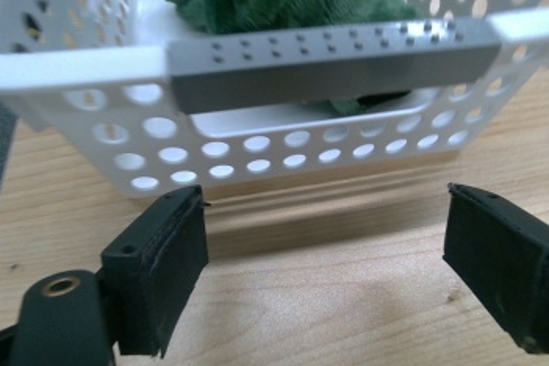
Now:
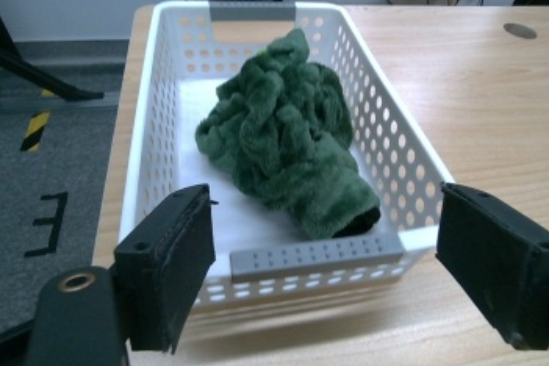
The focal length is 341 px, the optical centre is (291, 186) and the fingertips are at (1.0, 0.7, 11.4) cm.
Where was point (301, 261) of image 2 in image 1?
[307, 55]
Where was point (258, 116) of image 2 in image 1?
out of view
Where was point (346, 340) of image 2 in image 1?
[383, 236]
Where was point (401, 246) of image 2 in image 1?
[497, 34]
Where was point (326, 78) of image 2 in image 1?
out of view
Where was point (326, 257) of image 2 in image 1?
[356, 48]
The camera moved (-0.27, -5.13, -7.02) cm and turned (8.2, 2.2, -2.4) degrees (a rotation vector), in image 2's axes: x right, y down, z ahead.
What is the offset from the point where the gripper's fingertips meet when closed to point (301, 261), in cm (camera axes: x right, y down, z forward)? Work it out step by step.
Same point in image 1: (307, 55)
Lens distortion: small
Without the rotation = (307, 55) rotated by (-8.2, -2.2, 2.4) degrees = (298, 109)
Parallax in y = 109 - 261 = -152 px
Pixels from centre = 109 - 186 = -77 px
Depth = (focal length * move down - pixels from centre * move ahead) / parallax = (341 * (-5.13) - (-77) * (-7.02)) / (-152) = (-1749.33 - 540.54) / (-152) = -2289.87 / (-152) = 15.1 cm
Right of the camera = (x - centre x) * depth / focal length = (301 - 291) * 15.1 / 341 = 0.4 cm
Down from the camera = (y - centre y) * depth / focal length = (261 - 186) * 15.1 / 341 = 3.3 cm
From the fingertips = (right, down, depth) - fingertips = (0.4, 3.3, 15.1) - (1.0, 0.7, 11.4) = (-0.6, 2.6, 3.7) cm
Between the fingers? no
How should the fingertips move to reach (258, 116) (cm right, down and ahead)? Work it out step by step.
Same point in image 1: out of view, so can't triangulate
Estimated depth: about 19.3 cm
Right of the camera = (x - centre x) * depth / focal length = (258 - 291) * 19.3 / 341 = -1.9 cm
Down from the camera = (y - centre y) * depth / focal length = (116 - 186) * 19.3 / 341 = -4.0 cm
From the fingertips = (right, down, depth) - fingertips = (-1.9, -4.0, 19.3) - (1.0, 0.7, 11.4) = (-2.9, -4.7, 7.9) cm
Between the fingers? no
